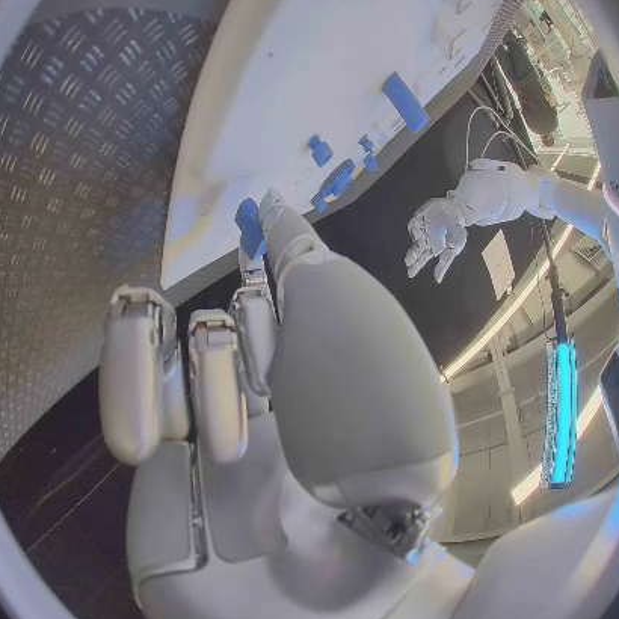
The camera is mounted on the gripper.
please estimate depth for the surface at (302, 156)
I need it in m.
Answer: Looks like 0.125 metres.
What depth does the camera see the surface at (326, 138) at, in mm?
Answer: Roughly 125 millimetres from the viewpoint.
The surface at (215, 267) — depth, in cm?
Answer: 22.8 centimetres.
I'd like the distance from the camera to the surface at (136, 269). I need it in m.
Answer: Maybe 0.102 metres.
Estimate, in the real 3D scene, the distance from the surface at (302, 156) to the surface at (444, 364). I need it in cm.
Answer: Around 137.8 centimetres, point to point.
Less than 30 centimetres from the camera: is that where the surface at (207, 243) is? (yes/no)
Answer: yes
